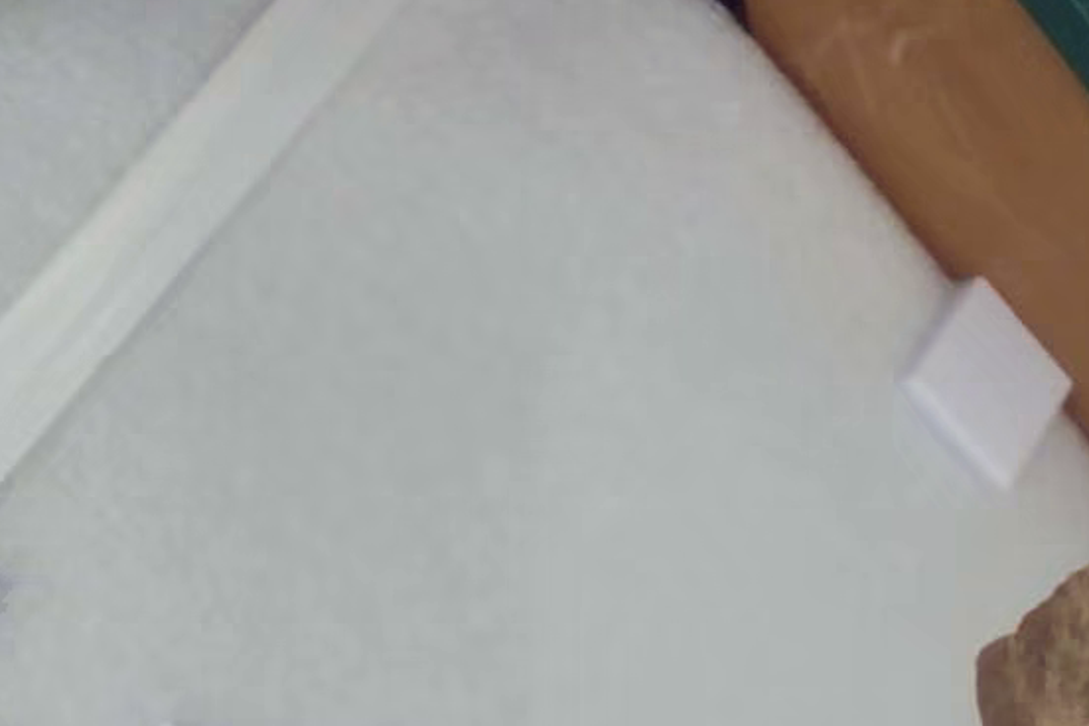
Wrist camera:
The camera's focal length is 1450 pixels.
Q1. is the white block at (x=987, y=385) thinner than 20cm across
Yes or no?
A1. Yes.

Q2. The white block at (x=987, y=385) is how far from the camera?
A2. The depth is 71.1cm.

